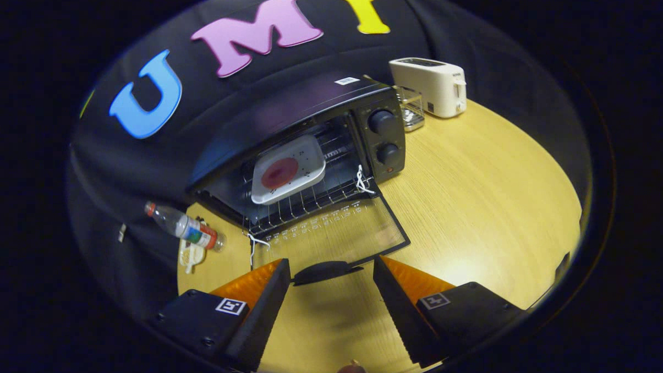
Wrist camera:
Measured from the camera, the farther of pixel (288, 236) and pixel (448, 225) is pixel (288, 236).
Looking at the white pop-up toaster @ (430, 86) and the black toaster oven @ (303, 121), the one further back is the white pop-up toaster.
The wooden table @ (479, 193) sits 0.24 m from the camera.
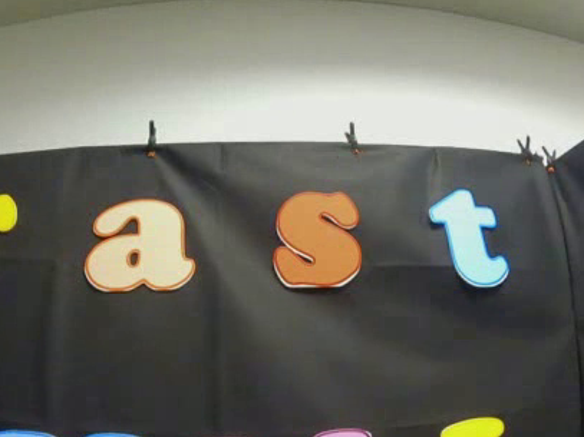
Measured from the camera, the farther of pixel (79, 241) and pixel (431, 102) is pixel (431, 102).
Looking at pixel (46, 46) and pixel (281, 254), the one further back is pixel (46, 46).
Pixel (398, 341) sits 0.85 m from the camera.
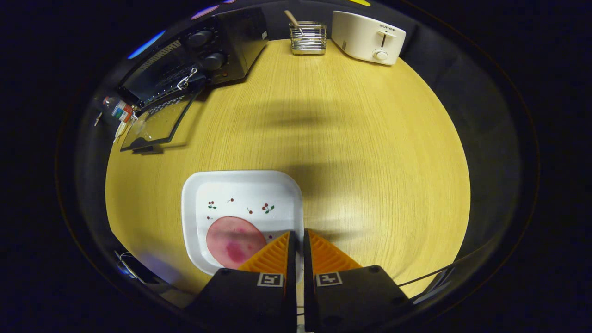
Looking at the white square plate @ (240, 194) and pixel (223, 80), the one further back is pixel (223, 80).
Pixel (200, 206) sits 0.16 m from the camera.
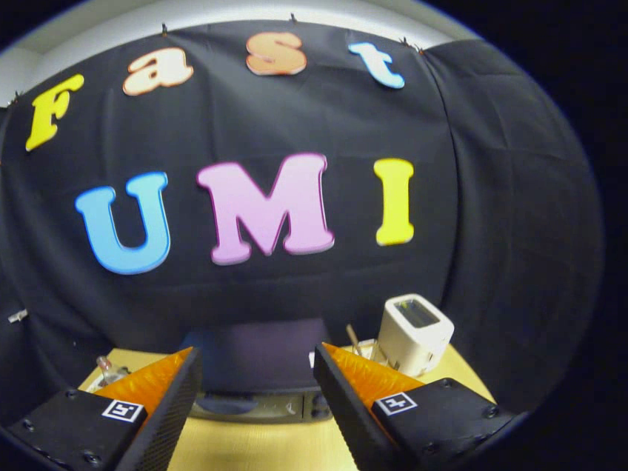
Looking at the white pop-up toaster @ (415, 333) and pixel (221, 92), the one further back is pixel (221, 92).
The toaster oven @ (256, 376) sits 0.35 m from the camera.
